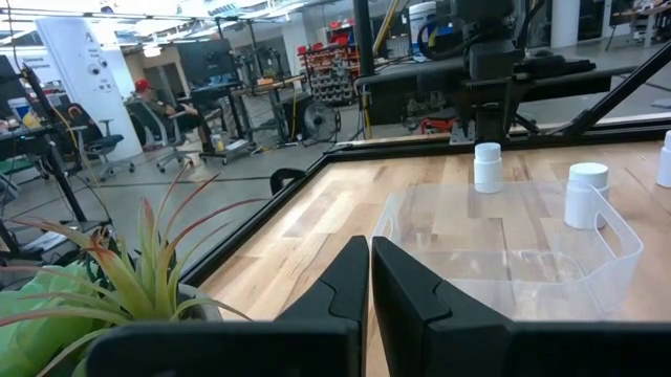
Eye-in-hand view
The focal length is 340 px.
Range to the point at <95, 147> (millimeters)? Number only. 3414
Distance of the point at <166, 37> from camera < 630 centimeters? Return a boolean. True
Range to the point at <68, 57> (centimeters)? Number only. 341.1
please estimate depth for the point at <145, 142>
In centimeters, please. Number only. 399.7
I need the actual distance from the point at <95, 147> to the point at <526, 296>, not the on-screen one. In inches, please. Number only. 162.5
